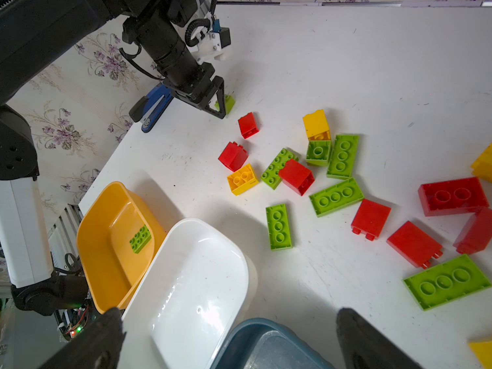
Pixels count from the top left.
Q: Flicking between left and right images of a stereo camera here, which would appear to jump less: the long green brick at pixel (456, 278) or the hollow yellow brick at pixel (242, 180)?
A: the hollow yellow brick
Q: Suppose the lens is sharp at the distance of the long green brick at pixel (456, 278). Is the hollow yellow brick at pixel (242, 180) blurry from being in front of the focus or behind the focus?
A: behind the focus
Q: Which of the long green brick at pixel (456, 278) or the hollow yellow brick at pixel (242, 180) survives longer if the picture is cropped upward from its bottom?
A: the hollow yellow brick
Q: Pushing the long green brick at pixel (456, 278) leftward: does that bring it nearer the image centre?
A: yes
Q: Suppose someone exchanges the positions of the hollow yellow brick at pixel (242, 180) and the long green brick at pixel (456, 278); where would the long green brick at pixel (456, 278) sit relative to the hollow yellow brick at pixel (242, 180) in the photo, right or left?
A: left
